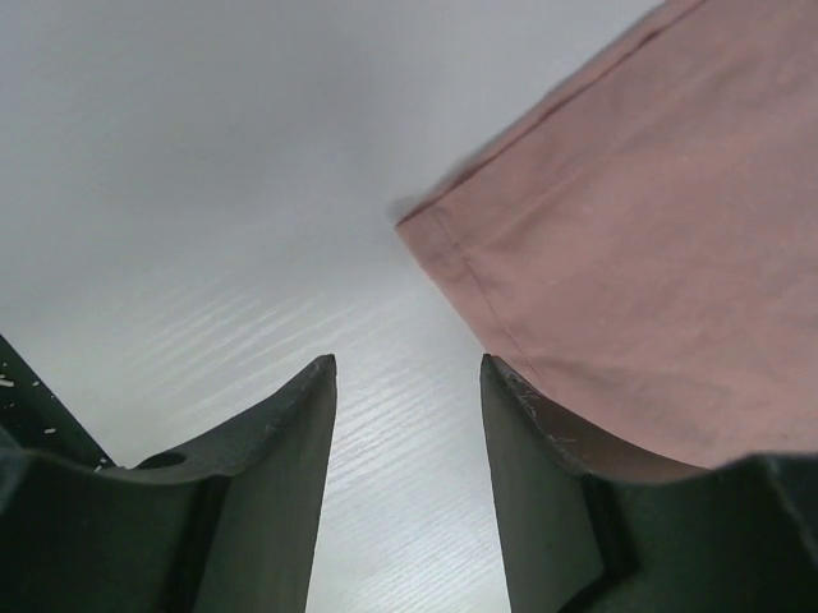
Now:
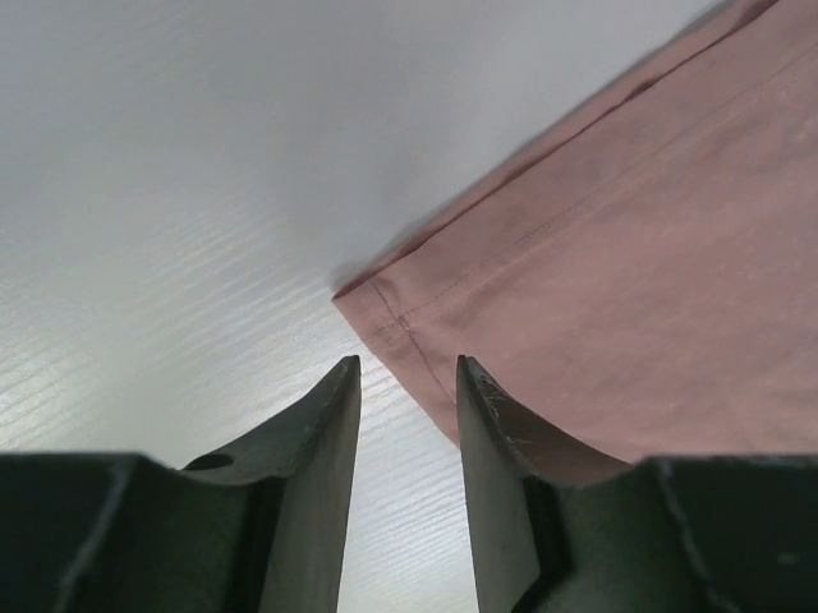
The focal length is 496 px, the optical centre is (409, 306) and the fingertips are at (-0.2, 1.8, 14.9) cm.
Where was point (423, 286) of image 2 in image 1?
[475, 214]
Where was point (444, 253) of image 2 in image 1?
[492, 183]
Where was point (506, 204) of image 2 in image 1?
[545, 138]
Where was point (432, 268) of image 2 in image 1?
[483, 198]
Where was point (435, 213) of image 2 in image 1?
[483, 148]
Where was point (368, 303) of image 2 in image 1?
[427, 230]
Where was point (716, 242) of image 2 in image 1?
[722, 172]
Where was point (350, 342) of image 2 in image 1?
[410, 269]
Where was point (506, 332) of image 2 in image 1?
[550, 258]
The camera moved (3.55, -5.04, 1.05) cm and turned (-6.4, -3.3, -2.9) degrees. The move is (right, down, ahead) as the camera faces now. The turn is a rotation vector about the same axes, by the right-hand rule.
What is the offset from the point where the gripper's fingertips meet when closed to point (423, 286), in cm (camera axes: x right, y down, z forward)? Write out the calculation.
Match in image 1: (475, 214)
Lens distortion: small
Corrected for the turn = (475, 214) rotated by (6.4, 3.3, 2.9) degrees = (513, 158)
Disparity in y = 158 - 286 = -128 px
Pixels from centre = 158 - 306 = -148 px
Depth = (focal length * move down - pixels from centre * move ahead) / disparity = (496 * (-5.04) - (-148) * 1.05) / (-128) = (-2499.84 - (-155.4)) / (-128) = -2344.44 / (-128) = 18.3 cm
Right of the camera = (x - centre x) * depth / focal length = (423 - 409) * 18.3 / 496 = 0.5 cm
Down from the camera = (y - centre y) * depth / focal length = (286 - 306) * 18.3 / 496 = -0.7 cm
Offset = (right, down, depth) - fingertips = (0.5, -0.7, 18.3) - (-0.2, 1.8, 14.9) = (0.7, -2.5, 3.4) cm
Between the fingers? no
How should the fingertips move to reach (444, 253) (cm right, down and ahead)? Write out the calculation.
Match in image 1: (492, 183)
Lens distortion: small
Corrected for the turn = (492, 183) rotated by (6.4, 3.3, 2.9) degrees = (533, 126)
Disparity in y = 126 - 253 = -127 px
Pixels from centre = 126 - 306 = -180 px
Depth = (focal length * move down - pixels from centre * move ahead) / disparity = (496 * (-5.04) - (-180) * 1.05) / (-127) = (-2499.84 - (-189)) / (-127) = -2310.84 / (-127) = 18.2 cm
Right of the camera = (x - centre x) * depth / focal length = (444 - 409) * 18.2 / 496 = 1.3 cm
Down from the camera = (y - centre y) * depth / focal length = (253 - 306) * 18.2 / 496 = -1.9 cm
Offset = (right, down, depth) - fingertips = (1.3, -1.9, 18.2) - (-0.2, 1.8, 14.9) = (1.5, -3.7, 3.3) cm
Between the fingers? no
